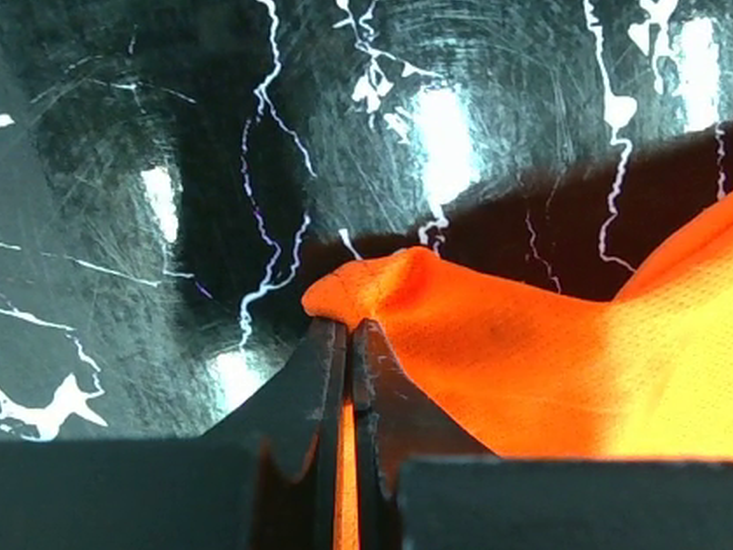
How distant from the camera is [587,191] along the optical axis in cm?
15.0

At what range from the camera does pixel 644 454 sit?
6.70 inches

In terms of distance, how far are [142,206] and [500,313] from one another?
7.9 centimetres

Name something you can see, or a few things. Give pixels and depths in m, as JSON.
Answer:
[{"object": "orange cloth", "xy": [393, 301], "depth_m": 0.146}]

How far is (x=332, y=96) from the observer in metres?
0.134

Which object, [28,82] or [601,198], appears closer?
[28,82]

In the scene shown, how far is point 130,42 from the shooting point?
12.4cm

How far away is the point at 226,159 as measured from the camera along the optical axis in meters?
0.135

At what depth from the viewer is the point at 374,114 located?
0.447 feet

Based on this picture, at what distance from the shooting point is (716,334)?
0.162 m

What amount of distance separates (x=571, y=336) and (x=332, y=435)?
0.084 m

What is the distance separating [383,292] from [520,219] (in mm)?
35

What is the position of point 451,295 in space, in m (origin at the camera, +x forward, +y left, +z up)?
(0.148, -0.018, -0.004)

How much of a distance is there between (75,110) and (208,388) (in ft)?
0.218

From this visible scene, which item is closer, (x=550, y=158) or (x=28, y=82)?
(x=28, y=82)

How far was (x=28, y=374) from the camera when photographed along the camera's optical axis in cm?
14.8

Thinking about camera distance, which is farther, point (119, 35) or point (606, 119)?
point (606, 119)

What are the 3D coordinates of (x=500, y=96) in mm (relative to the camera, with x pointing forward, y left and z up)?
(138, -27, 37)
